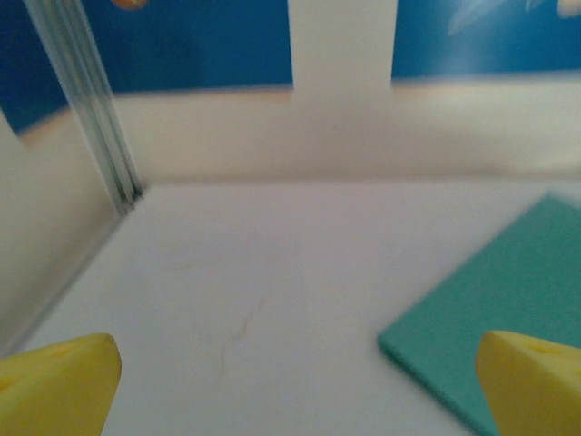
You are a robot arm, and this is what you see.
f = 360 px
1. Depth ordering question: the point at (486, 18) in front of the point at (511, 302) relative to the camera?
no
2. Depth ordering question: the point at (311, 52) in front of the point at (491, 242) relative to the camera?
no
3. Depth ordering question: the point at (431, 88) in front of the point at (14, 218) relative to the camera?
no
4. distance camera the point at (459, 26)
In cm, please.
It's roughly 42.0 cm from the lens.
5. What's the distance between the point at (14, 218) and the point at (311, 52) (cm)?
Somewhere around 39.1 cm.
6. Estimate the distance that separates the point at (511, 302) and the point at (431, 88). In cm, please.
Straight line: 28.3 cm.
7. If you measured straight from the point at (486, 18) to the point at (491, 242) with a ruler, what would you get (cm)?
Around 26.2 cm, point to point.
